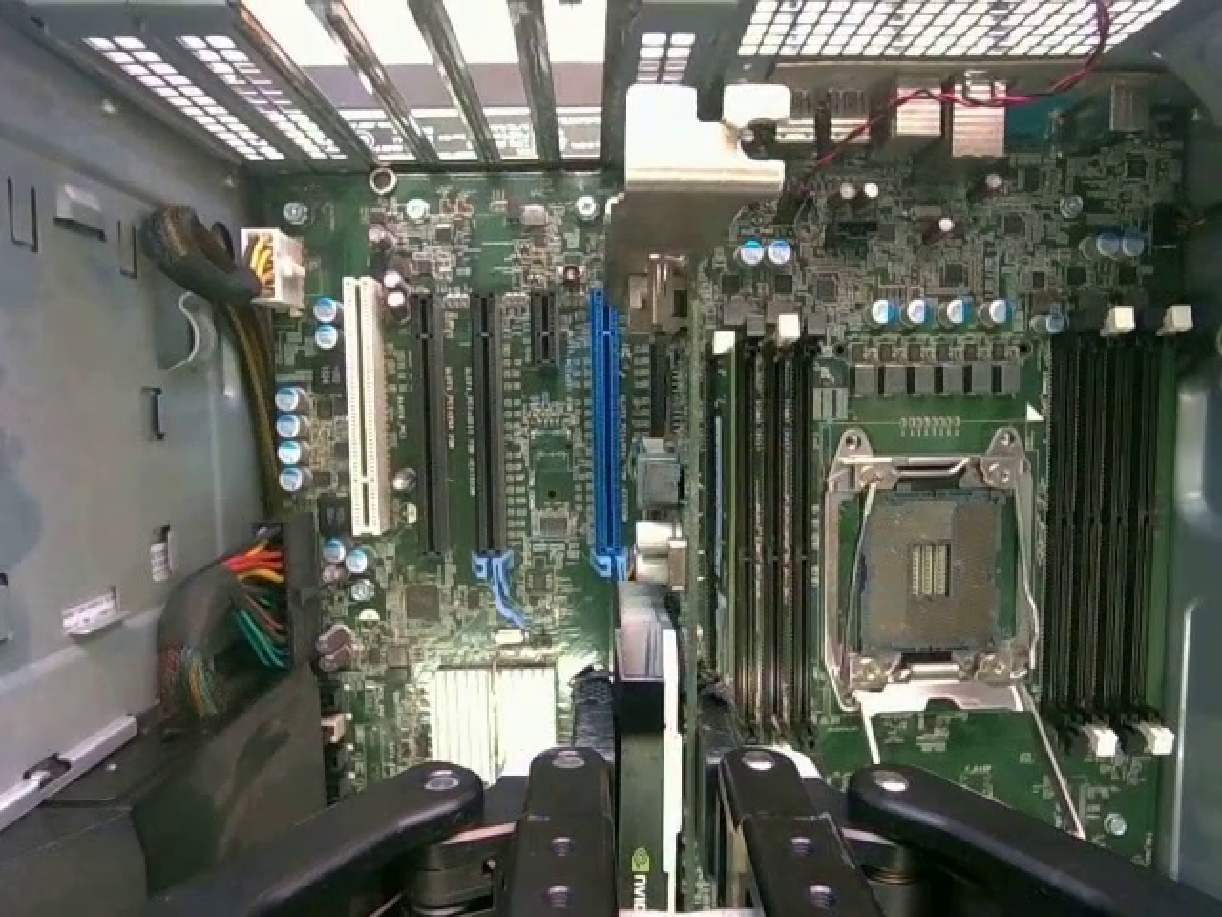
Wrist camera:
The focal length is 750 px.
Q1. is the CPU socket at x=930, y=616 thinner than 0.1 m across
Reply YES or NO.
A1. YES

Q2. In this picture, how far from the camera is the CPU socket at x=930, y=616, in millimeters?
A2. The CPU socket at x=930, y=616 sits about 270 mm away.

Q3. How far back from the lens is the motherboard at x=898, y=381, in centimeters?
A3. About 25.9 cm.

